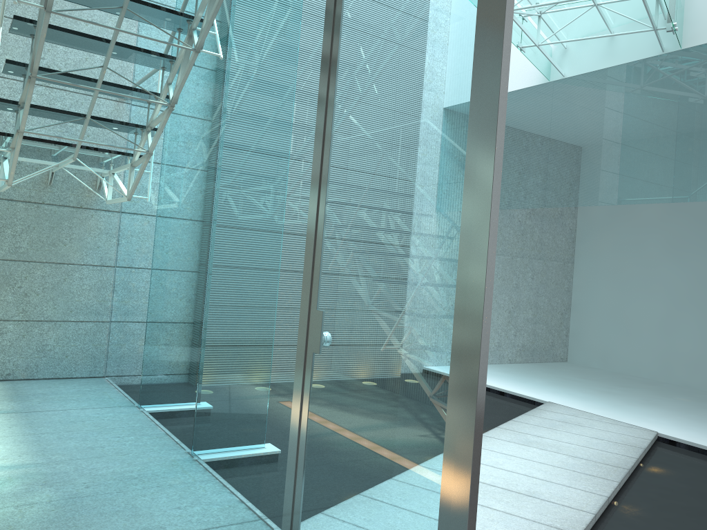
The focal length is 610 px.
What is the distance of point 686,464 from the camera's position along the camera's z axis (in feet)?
12.0

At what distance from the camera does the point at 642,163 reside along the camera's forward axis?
443 cm

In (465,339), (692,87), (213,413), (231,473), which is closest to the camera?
(465,339)

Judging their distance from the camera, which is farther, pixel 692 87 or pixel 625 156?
pixel 625 156

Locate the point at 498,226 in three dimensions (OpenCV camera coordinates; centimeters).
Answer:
(161, -19, 676)

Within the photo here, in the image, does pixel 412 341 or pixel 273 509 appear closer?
pixel 412 341

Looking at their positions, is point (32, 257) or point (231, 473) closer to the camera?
point (231, 473)

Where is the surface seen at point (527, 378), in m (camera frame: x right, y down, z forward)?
(1.70, 1.32, 5.98)

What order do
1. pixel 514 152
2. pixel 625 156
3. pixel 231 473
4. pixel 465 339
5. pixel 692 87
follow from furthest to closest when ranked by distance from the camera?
pixel 514 152, pixel 625 156, pixel 692 87, pixel 231 473, pixel 465 339

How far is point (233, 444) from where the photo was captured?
8.27 feet

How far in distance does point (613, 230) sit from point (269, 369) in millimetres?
5874

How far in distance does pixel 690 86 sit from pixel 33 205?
4567mm

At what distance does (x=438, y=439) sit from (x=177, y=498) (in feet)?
4.43

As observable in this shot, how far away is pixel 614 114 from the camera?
15.3ft

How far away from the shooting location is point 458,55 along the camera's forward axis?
62.3 inches

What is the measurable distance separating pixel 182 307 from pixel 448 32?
2129 mm

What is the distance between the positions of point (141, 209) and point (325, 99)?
7.57ft

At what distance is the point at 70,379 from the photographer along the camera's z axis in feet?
14.2

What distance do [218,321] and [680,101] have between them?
3.50 m

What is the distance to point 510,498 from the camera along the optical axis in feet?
8.79

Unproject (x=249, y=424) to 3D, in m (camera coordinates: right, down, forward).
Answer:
(-0.41, 0.71, 2.41)

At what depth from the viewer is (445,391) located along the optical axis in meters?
1.51

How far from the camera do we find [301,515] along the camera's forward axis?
2.03 m
